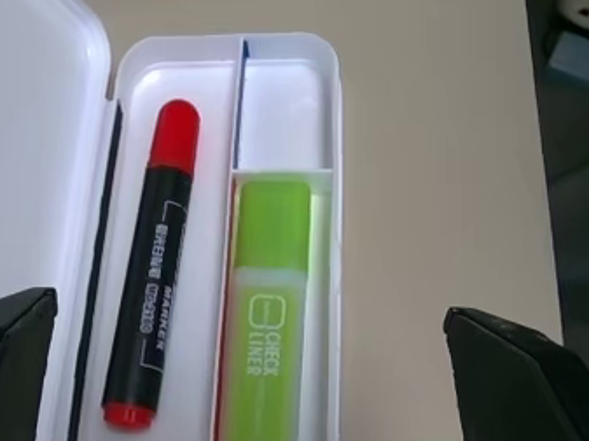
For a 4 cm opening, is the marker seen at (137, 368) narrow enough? yes
